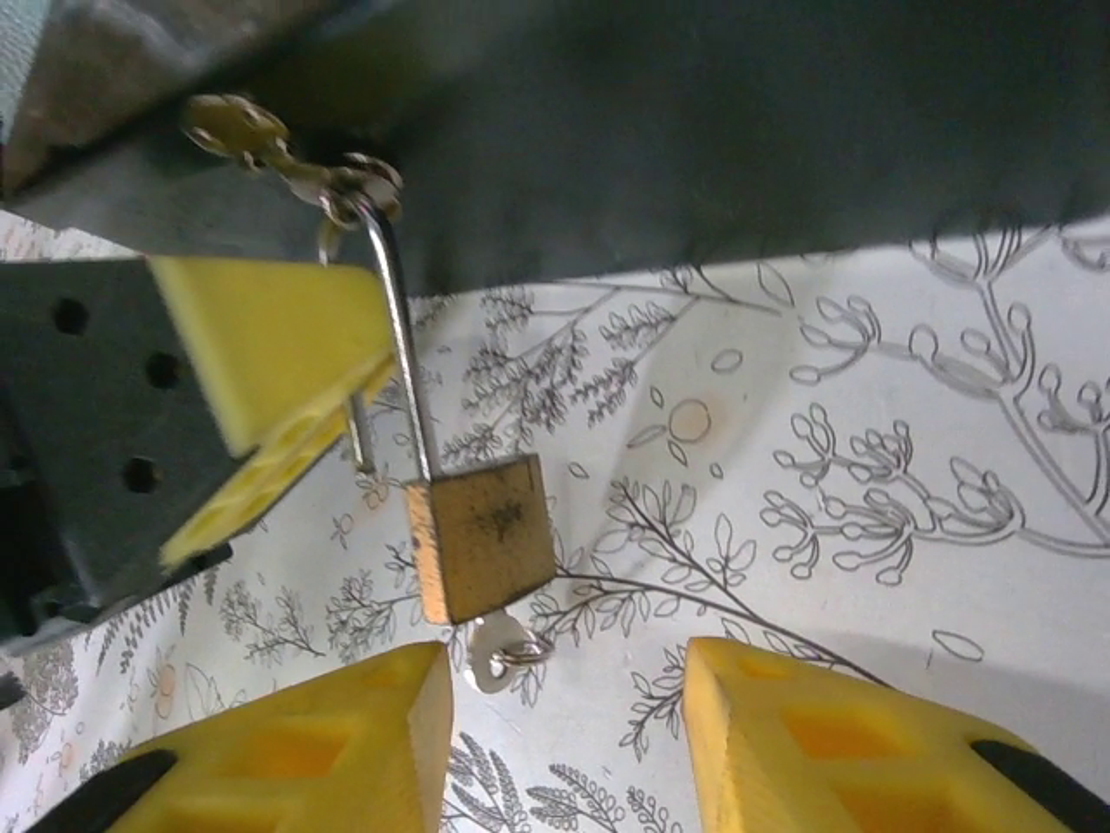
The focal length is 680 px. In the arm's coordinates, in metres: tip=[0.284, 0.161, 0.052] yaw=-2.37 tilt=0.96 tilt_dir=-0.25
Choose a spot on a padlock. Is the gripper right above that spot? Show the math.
Padlock: pixel (483, 542)
Spot straight below the gripper: (697, 666)
Offset right in the image ≈ -0.026 m
Offset up in the image ≈ 0.022 m
Image right, in the arm's axes = (cos(yaw), sin(yaw)) = (cos(-2.37), sin(-2.37)) = (-0.717, -0.697)
Image up, in the arm's axes = (-sin(yaw), cos(yaw)) = (0.697, -0.717)
Move = offset right × image right + offset up × image up = -0.026 × (-0.717, -0.697) + 0.022 × (0.697, -0.717) = (0.034, 0.002) m
New position = tip + move = (0.284, 0.161) + (0.034, 0.002) = (0.318, 0.163) m
Distance to move = √(0.034² + 0.002²) = 0.034 m
Lined up (within 0.02 m)? 0.034 ≥ 0.02, so no
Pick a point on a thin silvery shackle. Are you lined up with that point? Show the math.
Thin silvery shackle: pixel (403, 347)
Spot straight below the gripper: (697, 666)
Offset right in the image ≈ -0.032 m
Offset up in the image ≈ 0.058 m
Image right, in the arm's axes = (cos(yaw), sin(yaw)) = (cos(-2.37), sin(-2.37)) = (-0.717, -0.697)
Image up, in the arm's axes = (-sin(yaw), cos(yaw)) = (0.697, -0.717)
Move = offset right × image right + offset up × image up = -0.032 × (-0.717, -0.697) + 0.058 × (0.697, -0.717) = (0.063, -0.019) m
New position = tip + move = (0.284, 0.161) + (0.063, -0.019) = (0.347, 0.142) m
Distance to move = √(0.063² + (-0.019)²) = 0.066 m
Lined up (within 0.02 m)? 0.066 ≥ 0.02, so no
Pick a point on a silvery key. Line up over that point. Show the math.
Silvery key: pixel (500, 655)
Spot straight below the gripper: (697, 666)
Offset right in the image ≈ -0.040 m
Offset up in the image ≈ 0.003 m
Image right, in the arm's axes = (cos(yaw), sin(yaw)) = (cos(-2.37), sin(-2.37)) = (-0.717, -0.697)
Image up, in the arm's axes = (-sin(yaw), cos(yaw)) = (0.697, -0.717)
Move = offset right × image right + offset up × image up = -0.040 × (-0.717, -0.697) + 0.003 × (0.697, -0.717) = (0.031, 0.026) m
New position = tip + move = (0.284, 0.161) + (0.031, 0.026) = (0.315, 0.187) m
Distance to move = √(0.031² + 0.026²) = 0.040 m
Lined up already (within 0.02 m)? 0.040 ≥ 0.02, so no
